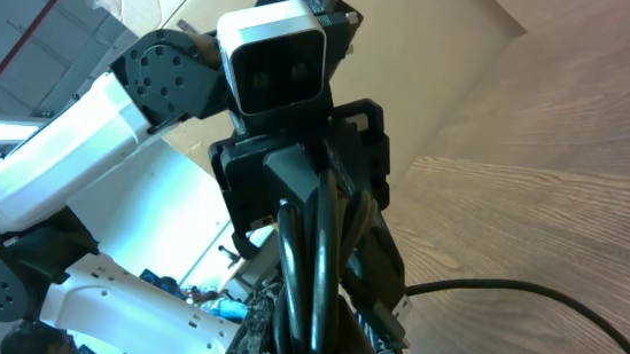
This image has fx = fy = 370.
What's the camera's distance to pixel <265, 325>, in centimetres? Answer in a sentence.
The distance between the lens and pixel <265, 325> is 7.4 cm.
Find the depth of pixel <525, 6>. Use centimetres. Answer in a sentence.
In this image, the depth of pixel <525, 6> is roughly 80.6 cm.
Report the depth value at pixel <383, 190>. Use centimetres. Answer in a sentence.
Relative to the camera, pixel <383, 190> sits at a depth of 23.3 cm.
Which of pixel <71, 29> and pixel <148, 167> is the camera farther from? Answer in a sentence.
Between pixel <71, 29> and pixel <148, 167>, the more distant from the lens is pixel <148, 167>.
What's the range from the camera to pixel <30, 29>, in centimetres? Answer in a sentence.
The distance between the lens and pixel <30, 29> is 264.9 cm.
So is pixel <215, 104> further from the camera than 53 cm, would you say?
No
Measure pixel <215, 104> to pixel <71, 29>, straight line. Use centimetres. Answer in a sentence.
Going straight from pixel <215, 104> to pixel <71, 29> covers 311.7 cm.
How far off is pixel <383, 190> from pixel <148, 167>, in centimetres? Answer in a sentence.
The distance separating pixel <148, 167> and pixel <383, 190> is roughly 361.7 cm.
